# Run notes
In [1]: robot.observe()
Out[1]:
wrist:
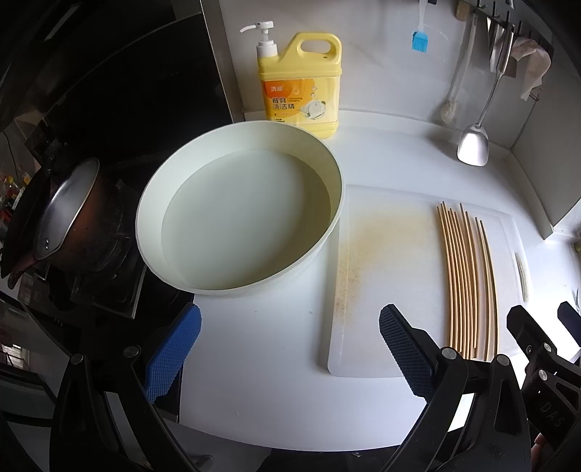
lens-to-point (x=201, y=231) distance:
302 mm
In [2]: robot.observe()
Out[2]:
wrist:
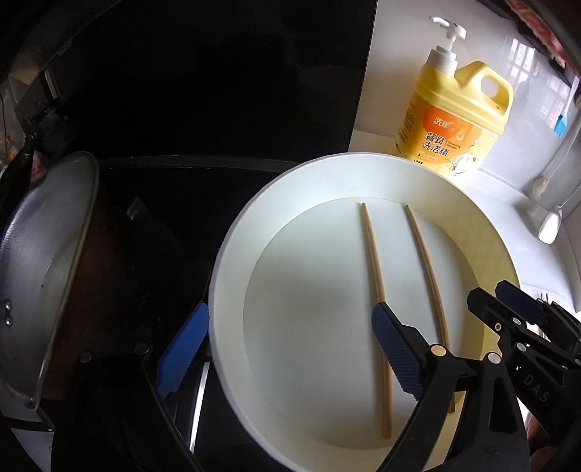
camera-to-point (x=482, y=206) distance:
290 mm
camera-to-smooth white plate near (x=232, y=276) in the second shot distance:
157 mm
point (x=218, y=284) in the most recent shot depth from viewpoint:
133 mm
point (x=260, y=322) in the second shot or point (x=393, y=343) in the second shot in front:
Point (x=393, y=343) in the second shot
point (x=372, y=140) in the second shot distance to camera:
310 mm
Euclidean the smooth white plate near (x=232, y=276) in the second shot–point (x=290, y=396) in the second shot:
104 mm
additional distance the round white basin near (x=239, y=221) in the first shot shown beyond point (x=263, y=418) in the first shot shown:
101 mm
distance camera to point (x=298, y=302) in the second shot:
184 mm
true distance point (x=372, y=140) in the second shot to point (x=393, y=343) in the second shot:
316 mm
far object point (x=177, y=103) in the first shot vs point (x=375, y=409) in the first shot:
Point (x=177, y=103) in the first shot
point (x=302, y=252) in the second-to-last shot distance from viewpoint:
275 mm
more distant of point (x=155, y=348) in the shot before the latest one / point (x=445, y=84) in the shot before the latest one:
Point (x=445, y=84) in the shot before the latest one
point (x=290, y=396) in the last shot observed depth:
144 mm
